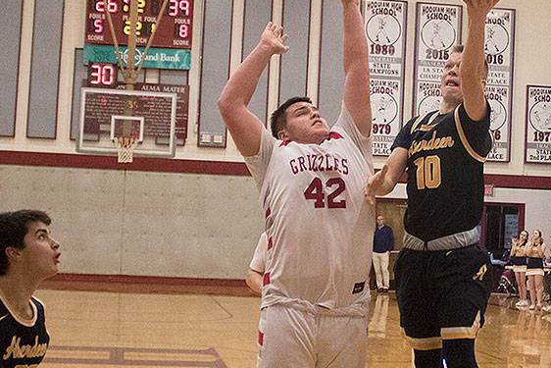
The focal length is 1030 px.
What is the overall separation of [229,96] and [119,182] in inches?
744

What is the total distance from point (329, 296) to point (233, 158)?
743 inches

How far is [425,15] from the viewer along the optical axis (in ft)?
74.6

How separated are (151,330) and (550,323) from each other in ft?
22.7

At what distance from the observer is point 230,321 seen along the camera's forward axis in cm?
1563

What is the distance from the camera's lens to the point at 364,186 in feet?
13.3

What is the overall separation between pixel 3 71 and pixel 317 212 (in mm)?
19360

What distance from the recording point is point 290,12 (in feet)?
74.2

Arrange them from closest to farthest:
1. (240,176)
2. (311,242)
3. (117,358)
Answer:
1. (311,242)
2. (117,358)
3. (240,176)

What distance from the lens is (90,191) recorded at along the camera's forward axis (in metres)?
22.5

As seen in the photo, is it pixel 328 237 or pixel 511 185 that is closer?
pixel 328 237

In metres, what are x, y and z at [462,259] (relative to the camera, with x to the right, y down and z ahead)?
(0.76, 0.31, 4.17)

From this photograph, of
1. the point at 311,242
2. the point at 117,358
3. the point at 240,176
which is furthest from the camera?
the point at 240,176

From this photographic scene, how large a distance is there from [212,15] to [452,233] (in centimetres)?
1871

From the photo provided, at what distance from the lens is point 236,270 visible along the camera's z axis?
22.8 metres

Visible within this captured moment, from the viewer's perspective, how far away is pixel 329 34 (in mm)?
22635

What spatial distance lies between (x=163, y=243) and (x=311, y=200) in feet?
62.0

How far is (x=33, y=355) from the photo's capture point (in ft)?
10.8

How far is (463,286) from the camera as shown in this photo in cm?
414

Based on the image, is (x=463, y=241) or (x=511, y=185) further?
(x=511, y=185)

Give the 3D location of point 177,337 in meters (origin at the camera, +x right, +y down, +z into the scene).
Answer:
(-1.21, 1.92, 13.02)

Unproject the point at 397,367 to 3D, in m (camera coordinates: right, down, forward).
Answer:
(1.26, 1.90, 10.59)

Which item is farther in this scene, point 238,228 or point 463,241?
point 238,228
